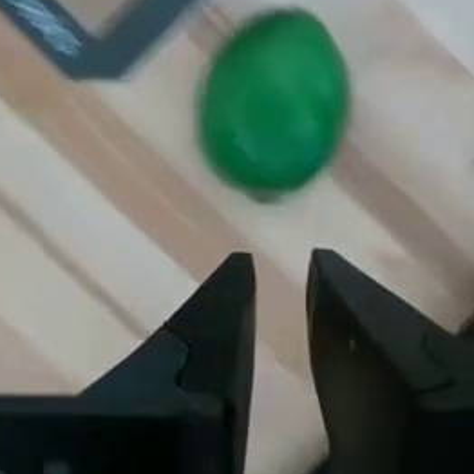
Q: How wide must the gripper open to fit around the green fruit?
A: About 6.6 centimetres
